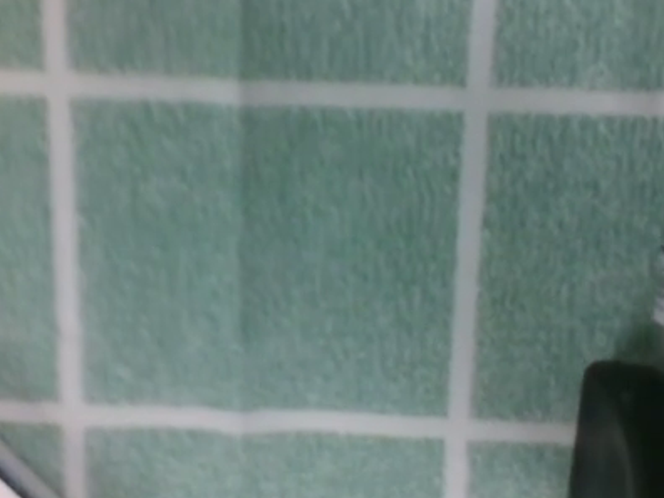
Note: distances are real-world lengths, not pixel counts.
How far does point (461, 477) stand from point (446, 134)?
41 millimetres

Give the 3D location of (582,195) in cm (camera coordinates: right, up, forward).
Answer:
(2.8, 0.6, 11.3)

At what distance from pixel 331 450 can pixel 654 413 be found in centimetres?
3.8

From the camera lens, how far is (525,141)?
112 mm

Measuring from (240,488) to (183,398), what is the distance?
1.3cm

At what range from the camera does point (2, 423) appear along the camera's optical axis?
0.396ft

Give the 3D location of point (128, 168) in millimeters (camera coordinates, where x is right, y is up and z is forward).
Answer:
(-23, 9, 113)

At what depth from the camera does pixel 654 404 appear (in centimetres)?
10.4

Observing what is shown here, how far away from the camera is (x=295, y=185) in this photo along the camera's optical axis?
0.113 meters

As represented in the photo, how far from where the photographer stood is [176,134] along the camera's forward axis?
0.368 feet

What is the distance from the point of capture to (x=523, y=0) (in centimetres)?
10.8

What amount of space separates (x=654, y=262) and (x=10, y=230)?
7.3 centimetres

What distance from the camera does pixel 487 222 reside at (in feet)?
0.375

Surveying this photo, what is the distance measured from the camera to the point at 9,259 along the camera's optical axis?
0.116 meters

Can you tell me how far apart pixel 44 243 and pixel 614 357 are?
67 mm

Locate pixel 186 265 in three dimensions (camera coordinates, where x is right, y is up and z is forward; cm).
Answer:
(-1.7, -0.2, 11.6)

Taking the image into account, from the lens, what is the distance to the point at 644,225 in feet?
0.374

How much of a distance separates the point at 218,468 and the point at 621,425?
1.90 inches
